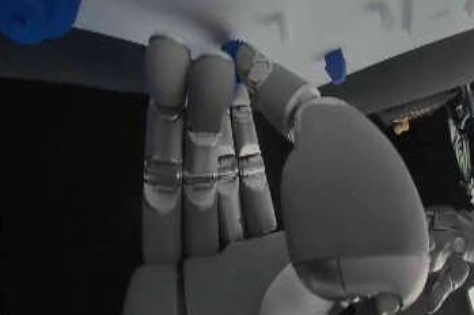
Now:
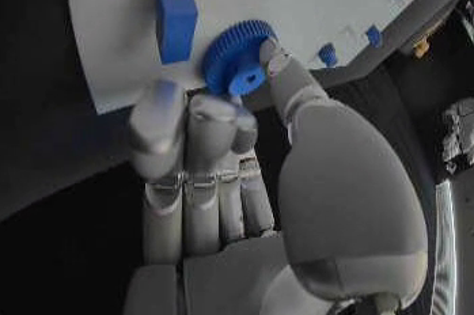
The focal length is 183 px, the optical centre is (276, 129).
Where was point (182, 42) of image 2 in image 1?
moved
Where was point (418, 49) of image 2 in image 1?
[398, 126]
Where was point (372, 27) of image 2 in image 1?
[336, 51]
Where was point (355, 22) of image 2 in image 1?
[295, 14]
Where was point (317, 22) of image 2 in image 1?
out of view
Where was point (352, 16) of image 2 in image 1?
out of view
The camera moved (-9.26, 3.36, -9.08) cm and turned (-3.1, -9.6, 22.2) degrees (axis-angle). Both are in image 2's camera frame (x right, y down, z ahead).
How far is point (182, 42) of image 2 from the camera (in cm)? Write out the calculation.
In image 1: it moved, so can't triangulate
Depth ≈ 6.2 cm
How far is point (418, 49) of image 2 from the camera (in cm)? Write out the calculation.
In image 1: (398, 126)
Lens distortion: too large to triangulate
Depth ≈ 161.8 cm
